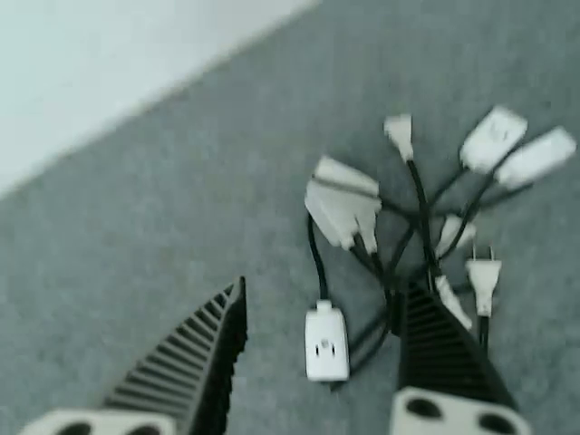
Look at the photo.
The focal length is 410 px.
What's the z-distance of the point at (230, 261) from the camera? The depth is 36.1 centimeters.
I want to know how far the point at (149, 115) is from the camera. It's 43.6 centimeters away.
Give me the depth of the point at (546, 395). The depth is 28.3 centimeters.
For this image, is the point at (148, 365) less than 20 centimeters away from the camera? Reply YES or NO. YES
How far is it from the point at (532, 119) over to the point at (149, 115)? approx 36.6 centimeters
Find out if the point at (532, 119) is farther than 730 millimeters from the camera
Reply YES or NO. NO
